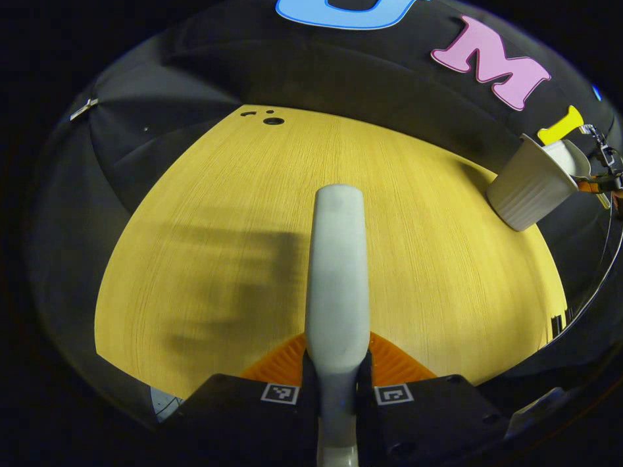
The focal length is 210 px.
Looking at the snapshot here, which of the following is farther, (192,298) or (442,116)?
(442,116)

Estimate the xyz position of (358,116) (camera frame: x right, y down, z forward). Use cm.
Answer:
(14.4, -44.3, 58.4)

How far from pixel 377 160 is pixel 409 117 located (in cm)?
29.0

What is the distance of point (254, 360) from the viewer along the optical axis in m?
0.180

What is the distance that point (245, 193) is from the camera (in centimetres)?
32.4

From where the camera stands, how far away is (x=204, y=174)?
1.112ft

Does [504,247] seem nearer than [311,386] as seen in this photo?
No

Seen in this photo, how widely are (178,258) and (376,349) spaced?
25.6 cm

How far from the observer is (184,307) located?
201mm

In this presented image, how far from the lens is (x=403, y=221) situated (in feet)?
1.133

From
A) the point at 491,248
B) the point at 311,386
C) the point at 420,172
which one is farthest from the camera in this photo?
the point at 420,172

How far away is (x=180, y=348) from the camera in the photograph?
0.554 ft

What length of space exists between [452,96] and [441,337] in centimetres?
71.0

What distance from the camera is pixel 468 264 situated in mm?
306

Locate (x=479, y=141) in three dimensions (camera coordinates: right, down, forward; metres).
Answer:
(0.605, -0.398, 0.519)

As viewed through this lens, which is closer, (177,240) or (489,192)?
(177,240)

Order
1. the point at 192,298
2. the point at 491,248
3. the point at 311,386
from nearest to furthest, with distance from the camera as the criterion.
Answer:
the point at 311,386 → the point at 192,298 → the point at 491,248

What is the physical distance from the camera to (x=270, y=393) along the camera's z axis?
61 mm

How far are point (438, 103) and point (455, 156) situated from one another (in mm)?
268

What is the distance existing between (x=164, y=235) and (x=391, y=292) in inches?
13.12

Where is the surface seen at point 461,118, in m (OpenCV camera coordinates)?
(0.477, -0.442, 0.462)

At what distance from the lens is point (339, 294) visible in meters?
0.111

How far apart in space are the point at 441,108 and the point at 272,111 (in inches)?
21.31
